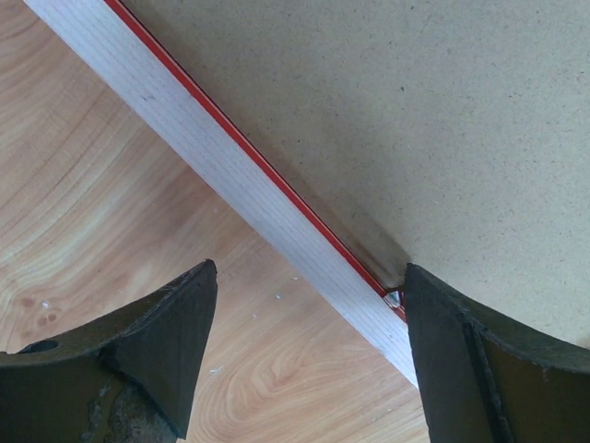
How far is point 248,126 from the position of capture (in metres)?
0.127

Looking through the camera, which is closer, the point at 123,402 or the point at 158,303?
the point at 123,402

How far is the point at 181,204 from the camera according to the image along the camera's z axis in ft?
0.490

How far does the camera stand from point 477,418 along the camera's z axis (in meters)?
0.081

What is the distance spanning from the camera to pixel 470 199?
0.139m

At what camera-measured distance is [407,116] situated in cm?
12.5

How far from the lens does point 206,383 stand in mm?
193

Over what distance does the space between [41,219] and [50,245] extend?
0.011 m

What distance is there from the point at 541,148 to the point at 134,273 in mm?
159

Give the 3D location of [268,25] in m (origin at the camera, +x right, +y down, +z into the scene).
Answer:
(-0.007, -0.056, 0.114)

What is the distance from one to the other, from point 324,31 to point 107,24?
0.190ft

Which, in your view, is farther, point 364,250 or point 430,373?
point 364,250

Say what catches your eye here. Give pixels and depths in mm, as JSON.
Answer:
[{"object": "backing board", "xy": [486, 111], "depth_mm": 125}]

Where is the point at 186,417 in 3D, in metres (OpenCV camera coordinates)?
(-0.031, 0.057, 0.116)

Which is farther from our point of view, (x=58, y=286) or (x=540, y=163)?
(x=58, y=286)

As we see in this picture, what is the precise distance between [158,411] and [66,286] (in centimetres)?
9.8

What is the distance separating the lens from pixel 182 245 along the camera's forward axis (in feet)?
0.517

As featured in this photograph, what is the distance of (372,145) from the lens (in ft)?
0.426
